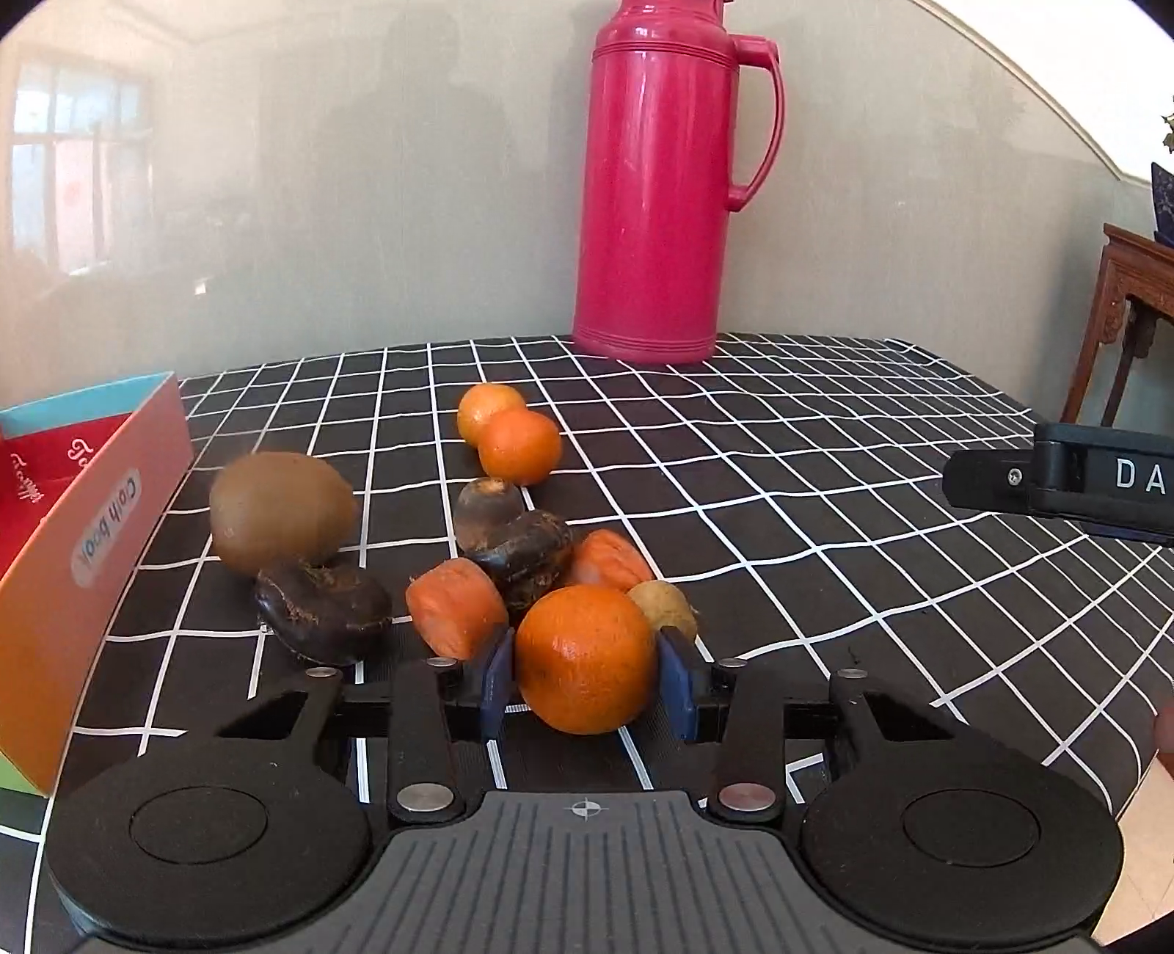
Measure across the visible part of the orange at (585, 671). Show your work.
Actual size ≈ 3.8 cm
Edges: (585, 585), (585, 734)
Size in the image = 734 - 585 = 149 px
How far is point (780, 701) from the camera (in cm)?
8.5
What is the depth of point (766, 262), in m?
0.546
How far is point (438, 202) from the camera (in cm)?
42.8
